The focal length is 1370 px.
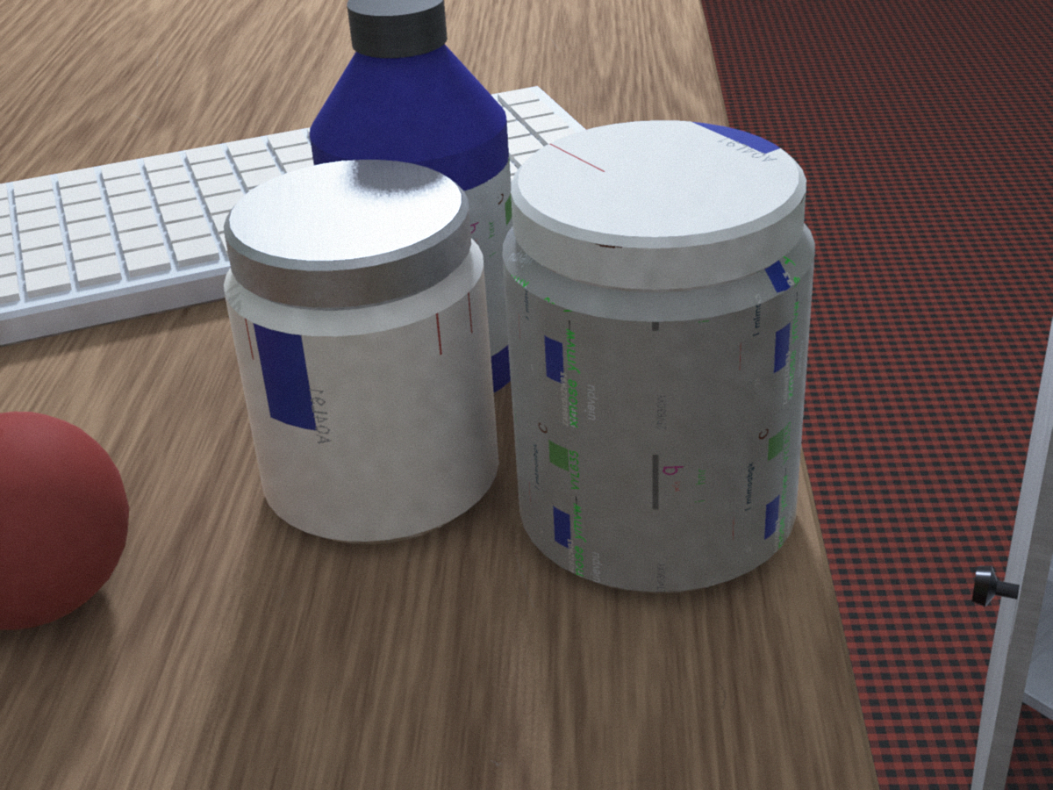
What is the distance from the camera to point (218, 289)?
1.757ft

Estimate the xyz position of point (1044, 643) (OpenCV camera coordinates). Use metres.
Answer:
(0.527, 0.253, 1.393)

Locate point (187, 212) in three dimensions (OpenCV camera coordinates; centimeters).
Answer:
(-14.1, -7.6, 57.0)

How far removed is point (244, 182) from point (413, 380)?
0.840ft

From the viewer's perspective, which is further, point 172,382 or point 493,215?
point 172,382

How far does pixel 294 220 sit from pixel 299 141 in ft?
0.869

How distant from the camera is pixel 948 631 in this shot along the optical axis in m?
1.452

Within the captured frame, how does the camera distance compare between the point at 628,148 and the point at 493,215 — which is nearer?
the point at 628,148

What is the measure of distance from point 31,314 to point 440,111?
19.3cm

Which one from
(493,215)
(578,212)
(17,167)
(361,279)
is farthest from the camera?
(17,167)

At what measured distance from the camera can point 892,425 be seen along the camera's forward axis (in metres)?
1.773

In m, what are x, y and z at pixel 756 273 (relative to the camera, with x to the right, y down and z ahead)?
(0.056, -0.030, 0.336)

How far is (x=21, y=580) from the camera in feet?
1.167

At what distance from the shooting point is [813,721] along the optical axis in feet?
1.118

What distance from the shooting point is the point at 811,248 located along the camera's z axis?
354 mm

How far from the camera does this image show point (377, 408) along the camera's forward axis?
37.5 centimetres

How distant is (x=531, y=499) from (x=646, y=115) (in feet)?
1.123

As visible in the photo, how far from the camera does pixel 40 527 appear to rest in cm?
35.5

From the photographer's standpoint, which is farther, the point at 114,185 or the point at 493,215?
the point at 114,185

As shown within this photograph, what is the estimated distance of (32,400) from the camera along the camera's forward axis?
485 mm

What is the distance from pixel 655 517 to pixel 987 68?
271.2 centimetres

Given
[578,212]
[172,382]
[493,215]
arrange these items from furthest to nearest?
[172,382], [493,215], [578,212]

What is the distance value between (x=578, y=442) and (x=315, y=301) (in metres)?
0.078
